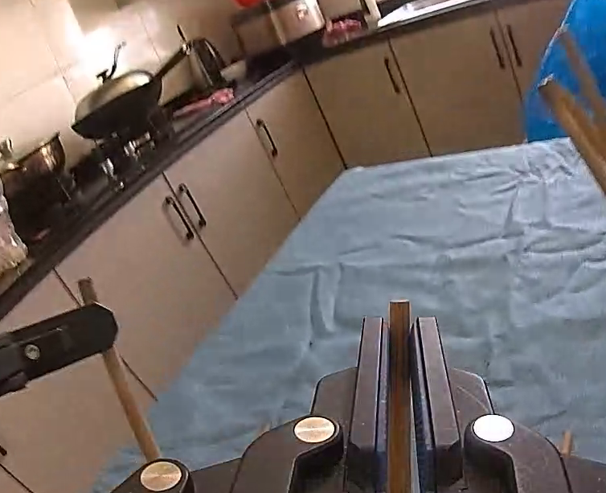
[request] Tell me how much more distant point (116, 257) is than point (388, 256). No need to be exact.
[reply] 23 inches
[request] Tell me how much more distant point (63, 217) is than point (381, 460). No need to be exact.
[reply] 41 inches
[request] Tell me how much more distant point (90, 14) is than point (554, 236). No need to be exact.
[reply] 47 inches
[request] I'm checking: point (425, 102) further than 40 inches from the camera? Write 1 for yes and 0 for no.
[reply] 1
